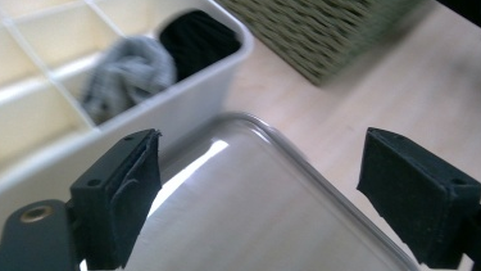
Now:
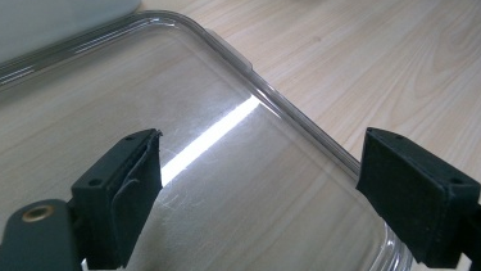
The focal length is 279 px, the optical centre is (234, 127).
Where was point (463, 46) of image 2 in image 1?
[459, 128]
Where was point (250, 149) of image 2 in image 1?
[310, 227]
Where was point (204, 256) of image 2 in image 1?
out of view
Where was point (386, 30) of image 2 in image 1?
[399, 116]
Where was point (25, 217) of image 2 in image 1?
on the gripper
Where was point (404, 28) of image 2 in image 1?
[413, 113]
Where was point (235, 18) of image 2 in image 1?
[287, 112]
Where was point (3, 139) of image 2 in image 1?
[149, 225]
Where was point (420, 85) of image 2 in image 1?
hidden
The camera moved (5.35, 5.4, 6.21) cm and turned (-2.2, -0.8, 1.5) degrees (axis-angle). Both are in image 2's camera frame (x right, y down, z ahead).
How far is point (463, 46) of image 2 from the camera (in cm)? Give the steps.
In image 1: (459, 128)
Lens distortion: small
Corrected for the turn = (459, 128) rotated by (2.2, 0.8, -1.5) degrees = (466, 111)
Shift in y = 111 − 46 = 65 px
Pixels from centre = 111 − 127 = -16 px
Depth = (focal length × move down − pixels from centre × move ahead) / shift = (279 × 5.4 − (-16) × 6.21) / 65 = (1506.6 − (-99.36)) / 65 = 1605.96 / 65 = 24.7 cm
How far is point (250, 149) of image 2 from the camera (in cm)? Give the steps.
In image 1: (310, 227)
Lens distortion: small
Corrected for the turn = (310, 227) rotated by (2.2, 0.8, -1.5) degrees = (316, 213)
Shift in x = 316 − 250 = 66 px
Pixels from centre = 316 − 234 = 82 px
Depth = (focal length × move right − pixels from centre × move ahead) / shift = (279 × 5.35 − 82 × 6.21) / 66 = (1492.65 − 509.22) / 66 = 983.43 / 66 = 14.9 cm
